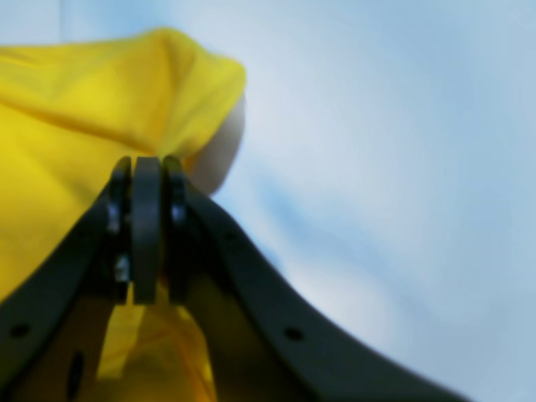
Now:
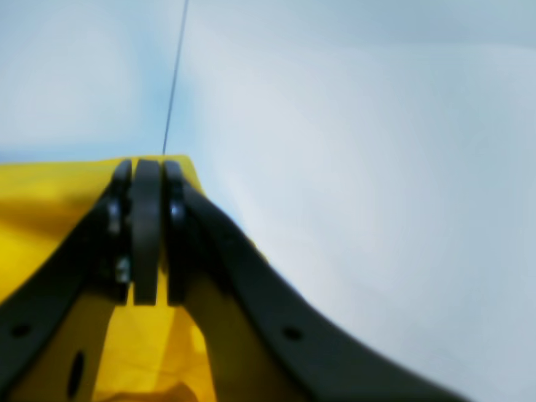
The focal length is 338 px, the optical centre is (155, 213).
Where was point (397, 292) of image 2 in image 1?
[425, 166]
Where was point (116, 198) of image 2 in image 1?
on the gripper
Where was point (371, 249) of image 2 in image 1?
[385, 110]
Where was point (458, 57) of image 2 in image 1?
out of view
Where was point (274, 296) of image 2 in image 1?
on the gripper
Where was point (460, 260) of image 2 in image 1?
[514, 109]
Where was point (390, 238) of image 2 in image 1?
[412, 90]
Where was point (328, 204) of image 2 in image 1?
[318, 51]
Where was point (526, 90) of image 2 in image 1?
out of view
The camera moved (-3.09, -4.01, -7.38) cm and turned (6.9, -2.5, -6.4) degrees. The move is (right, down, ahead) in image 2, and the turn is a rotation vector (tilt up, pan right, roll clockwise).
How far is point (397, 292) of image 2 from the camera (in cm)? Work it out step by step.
Same point in image 1: (425, 166)
Lens distortion: small
Corrected for the turn = (425, 166) rotated by (-6.9, 2.5, 6.4) degrees = (450, 238)
Disparity in y = 238 - 292 = -54 px
Pixels from centre = 238 - 213 = 25 px
Depth = (focal length × move down - pixels from centre × move ahead) / disparity = (338 × (-4.01) - 25 × (-7.38)) / (-54) = (-1355.38 - (-184.5)) / (-54) = -1170.88 / (-54) = 21.7 cm
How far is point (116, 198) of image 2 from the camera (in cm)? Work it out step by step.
Same point in image 1: it moves with the camera, so can't triangulate
Depth by eye ≈ 9.5 cm
